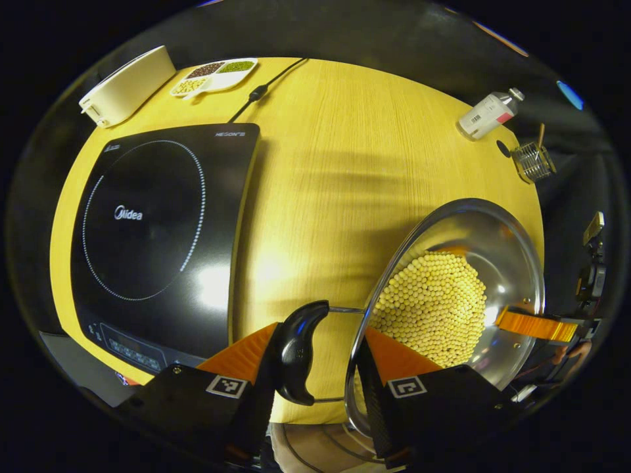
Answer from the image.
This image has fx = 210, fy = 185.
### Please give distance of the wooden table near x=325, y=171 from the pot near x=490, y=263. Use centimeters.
21.6 cm

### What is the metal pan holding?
Lots of small, round, pale yellow balls.

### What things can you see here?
There is a black cooktop, a metal pan with a black handle holding small yellow balls, a divided white tray, a white box-like container, a bottle, a wire holder and a black cable on a table, along with orange-tipped gripper fingers.

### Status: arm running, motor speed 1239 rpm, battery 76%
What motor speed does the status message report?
The reported motor speed is 1239 rpm.

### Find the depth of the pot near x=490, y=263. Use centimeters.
17.4 cm

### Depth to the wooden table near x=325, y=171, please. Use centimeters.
20.4 cm

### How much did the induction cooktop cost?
Can't tell from the photo.

